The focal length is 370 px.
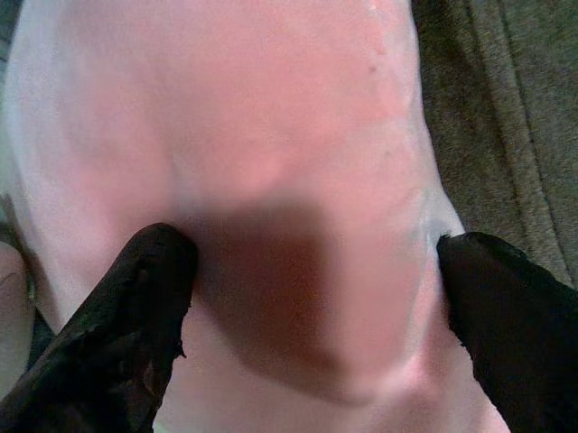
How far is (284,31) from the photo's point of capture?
7.3 centimetres

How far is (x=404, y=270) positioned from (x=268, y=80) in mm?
52

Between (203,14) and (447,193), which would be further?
(447,193)

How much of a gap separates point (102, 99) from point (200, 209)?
0.116 feet

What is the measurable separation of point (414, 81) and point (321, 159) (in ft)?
0.09

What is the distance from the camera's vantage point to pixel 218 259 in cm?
9.2

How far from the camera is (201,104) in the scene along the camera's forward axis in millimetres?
79

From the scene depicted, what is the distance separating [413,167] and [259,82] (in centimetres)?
3.9

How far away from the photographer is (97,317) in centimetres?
6.1

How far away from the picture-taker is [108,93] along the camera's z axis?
0.09 meters

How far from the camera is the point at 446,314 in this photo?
3.55 inches

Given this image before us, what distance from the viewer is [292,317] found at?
0.09 meters

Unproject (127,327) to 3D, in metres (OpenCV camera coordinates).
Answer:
(-0.027, 0.019, 0.062)

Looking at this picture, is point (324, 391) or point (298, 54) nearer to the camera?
point (298, 54)

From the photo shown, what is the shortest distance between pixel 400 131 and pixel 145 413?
0.07 meters

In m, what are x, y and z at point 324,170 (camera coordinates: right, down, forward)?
(0.007, -0.009, 0.079)

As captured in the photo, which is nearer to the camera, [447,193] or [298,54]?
[298,54]

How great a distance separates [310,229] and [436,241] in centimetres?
3.3

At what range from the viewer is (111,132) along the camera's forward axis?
9.0 centimetres

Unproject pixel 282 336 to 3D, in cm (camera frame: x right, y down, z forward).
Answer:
(-0.2, 3.0, 9.2)

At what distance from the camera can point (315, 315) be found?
8.8cm
